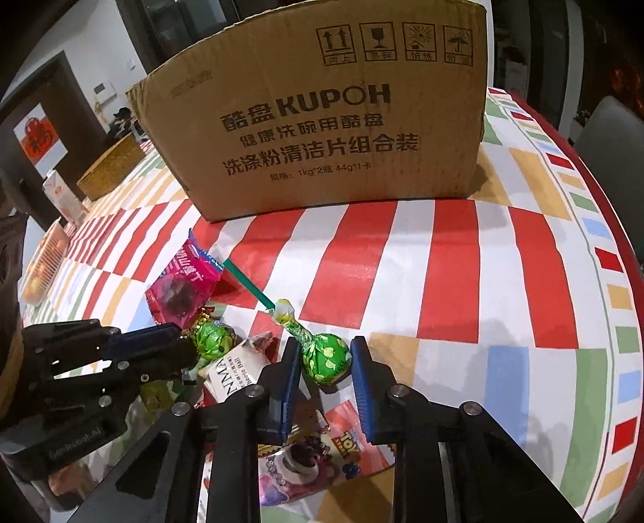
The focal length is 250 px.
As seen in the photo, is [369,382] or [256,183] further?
[256,183]

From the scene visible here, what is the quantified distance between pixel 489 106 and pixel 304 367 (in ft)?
1.479

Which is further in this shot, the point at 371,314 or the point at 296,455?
the point at 371,314

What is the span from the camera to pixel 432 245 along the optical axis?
0.152 meters

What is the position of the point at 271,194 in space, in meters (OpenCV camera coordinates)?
(-0.042, -0.064, 0.182)

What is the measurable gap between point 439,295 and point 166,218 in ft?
0.968

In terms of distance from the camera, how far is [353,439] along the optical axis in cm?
9.6

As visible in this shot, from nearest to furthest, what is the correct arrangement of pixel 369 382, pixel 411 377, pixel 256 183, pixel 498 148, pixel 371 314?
pixel 369 382
pixel 411 377
pixel 371 314
pixel 256 183
pixel 498 148

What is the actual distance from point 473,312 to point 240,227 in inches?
7.35

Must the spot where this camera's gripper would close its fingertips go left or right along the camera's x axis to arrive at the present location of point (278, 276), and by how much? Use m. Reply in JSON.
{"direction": "left", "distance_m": 0.033}

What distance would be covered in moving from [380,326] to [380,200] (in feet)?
0.332

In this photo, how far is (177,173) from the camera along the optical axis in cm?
16.0

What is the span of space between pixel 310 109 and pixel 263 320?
0.427 feet

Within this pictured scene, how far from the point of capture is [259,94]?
109 millimetres

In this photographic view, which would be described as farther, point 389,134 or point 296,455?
point 389,134

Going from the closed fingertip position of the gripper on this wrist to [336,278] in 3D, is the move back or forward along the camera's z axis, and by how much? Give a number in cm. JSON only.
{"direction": "forward", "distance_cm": 2.5}

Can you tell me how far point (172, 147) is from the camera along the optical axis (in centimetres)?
13.8

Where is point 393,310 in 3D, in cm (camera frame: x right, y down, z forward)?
(3.8, 1.8, 13.5)

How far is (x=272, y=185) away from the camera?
174 millimetres

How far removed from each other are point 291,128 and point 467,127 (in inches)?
4.31

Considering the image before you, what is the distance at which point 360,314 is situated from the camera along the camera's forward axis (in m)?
0.139

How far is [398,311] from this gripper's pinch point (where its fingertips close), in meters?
0.044

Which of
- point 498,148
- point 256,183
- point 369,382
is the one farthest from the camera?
point 498,148

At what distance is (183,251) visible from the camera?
0.157 m

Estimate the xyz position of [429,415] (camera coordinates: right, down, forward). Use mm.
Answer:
(32, 43, 63)

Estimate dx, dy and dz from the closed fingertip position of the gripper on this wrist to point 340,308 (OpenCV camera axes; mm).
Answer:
(7, -19, 14)

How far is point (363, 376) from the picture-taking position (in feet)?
0.282
